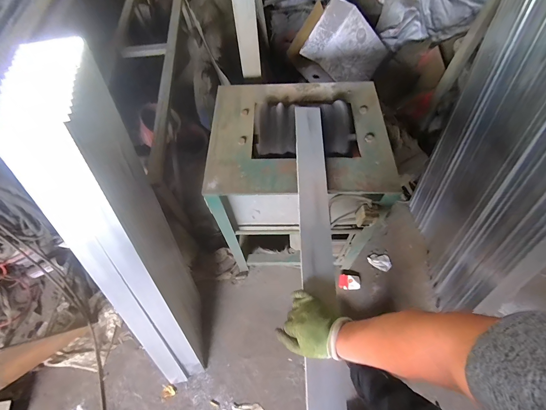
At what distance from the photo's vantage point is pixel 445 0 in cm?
180.9

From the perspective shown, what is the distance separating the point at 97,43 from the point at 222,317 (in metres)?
2.31

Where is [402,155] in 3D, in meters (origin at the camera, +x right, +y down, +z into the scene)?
(0.644, -0.246, 1.348)

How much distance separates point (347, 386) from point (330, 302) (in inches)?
27.25

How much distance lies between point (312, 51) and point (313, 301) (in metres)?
1.42

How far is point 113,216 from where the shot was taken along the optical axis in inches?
27.54

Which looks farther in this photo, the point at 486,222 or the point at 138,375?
the point at 138,375

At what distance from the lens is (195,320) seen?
1.22 metres

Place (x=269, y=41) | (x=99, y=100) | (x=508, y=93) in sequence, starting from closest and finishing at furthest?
(x=99, y=100) < (x=508, y=93) < (x=269, y=41)

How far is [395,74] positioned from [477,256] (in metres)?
1.08

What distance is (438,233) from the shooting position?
138.8 cm

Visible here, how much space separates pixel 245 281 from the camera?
1413 mm

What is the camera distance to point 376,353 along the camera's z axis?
0.45 metres

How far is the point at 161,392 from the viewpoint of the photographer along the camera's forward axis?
1.17 meters

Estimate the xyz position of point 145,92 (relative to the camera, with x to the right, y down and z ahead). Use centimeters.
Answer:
(-62.4, -55.3, 133.6)

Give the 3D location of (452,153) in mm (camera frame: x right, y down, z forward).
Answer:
(806, -231, 1220)

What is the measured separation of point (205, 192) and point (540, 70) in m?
1.07

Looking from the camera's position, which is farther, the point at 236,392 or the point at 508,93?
the point at 236,392

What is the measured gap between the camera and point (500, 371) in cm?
25.5

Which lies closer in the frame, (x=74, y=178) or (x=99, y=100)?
(x=74, y=178)

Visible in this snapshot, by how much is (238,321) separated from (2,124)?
44.79 inches

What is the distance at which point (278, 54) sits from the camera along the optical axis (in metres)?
2.07

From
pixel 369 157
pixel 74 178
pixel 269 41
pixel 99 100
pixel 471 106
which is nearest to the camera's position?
pixel 74 178
